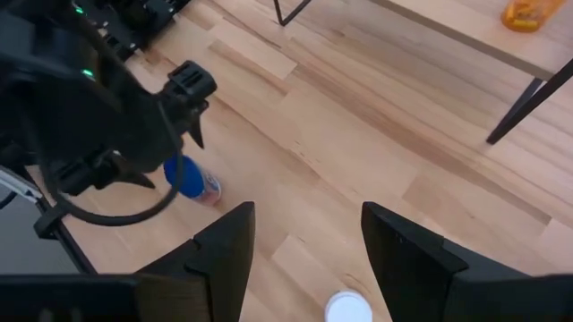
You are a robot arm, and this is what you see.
Someone meant to say 'the right one' of the white cap at pixel (349,309) and the orange bottle at pixel (525,14), as the camera sees them, but said 'the left one' by mistake. Which did they intend, the white cap at pixel (349,309) or the orange bottle at pixel (525,14)?
Options: the white cap | the orange bottle
the orange bottle

Would light from a torch held at the white cap at pixel (349,309) have to travel left or right across the picture to reach the orange bottle at pixel (525,14)?
Options: right | left
right

If fog creeps into the image from the top edge, which of the white cap at pixel (349,309) or the orange bottle at pixel (525,14) is swallowed first?
Options: the white cap | the orange bottle
the orange bottle

